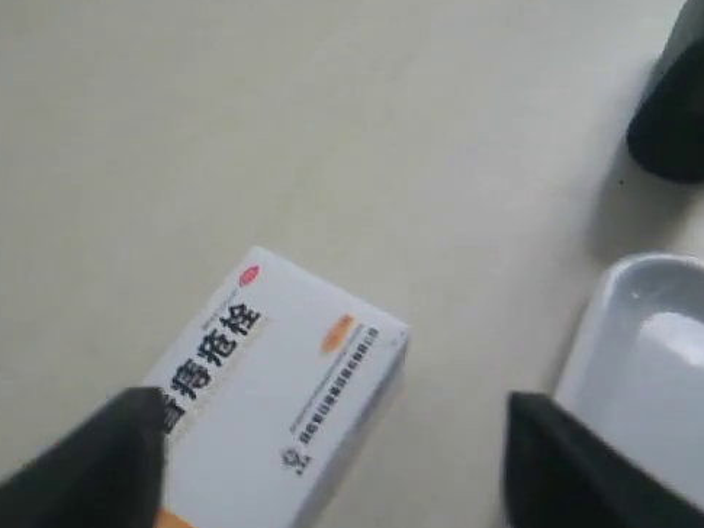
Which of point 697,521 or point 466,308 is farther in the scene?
point 466,308

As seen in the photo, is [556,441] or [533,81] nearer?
[556,441]

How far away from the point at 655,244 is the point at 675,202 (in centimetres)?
2.5

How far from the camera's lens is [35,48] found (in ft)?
1.072

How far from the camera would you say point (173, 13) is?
0.348m

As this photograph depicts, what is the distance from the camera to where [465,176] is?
0.950ft

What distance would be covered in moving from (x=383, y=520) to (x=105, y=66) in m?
0.233

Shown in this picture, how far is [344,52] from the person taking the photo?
33.3cm

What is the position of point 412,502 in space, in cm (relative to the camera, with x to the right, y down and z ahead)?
(1.8, 7.0, 21.3)

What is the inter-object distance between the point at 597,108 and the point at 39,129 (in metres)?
0.238

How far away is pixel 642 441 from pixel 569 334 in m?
0.041

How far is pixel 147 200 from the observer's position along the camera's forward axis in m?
0.277

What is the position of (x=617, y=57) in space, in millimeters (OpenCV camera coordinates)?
(124, -96, 336)

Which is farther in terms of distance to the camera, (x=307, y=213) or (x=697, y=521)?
(x=307, y=213)

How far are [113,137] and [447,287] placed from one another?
15.2 centimetres

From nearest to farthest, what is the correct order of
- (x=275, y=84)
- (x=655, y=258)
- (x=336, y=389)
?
1. (x=336, y=389)
2. (x=655, y=258)
3. (x=275, y=84)

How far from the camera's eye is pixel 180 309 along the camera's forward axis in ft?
0.815

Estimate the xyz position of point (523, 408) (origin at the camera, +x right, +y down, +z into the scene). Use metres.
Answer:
(0.026, 0.022, 0.111)

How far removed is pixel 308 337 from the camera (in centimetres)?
21.3

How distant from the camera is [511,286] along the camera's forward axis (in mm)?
259

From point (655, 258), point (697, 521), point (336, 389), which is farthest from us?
point (655, 258)

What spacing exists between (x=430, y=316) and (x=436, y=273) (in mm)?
19

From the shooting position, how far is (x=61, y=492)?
0.269 ft
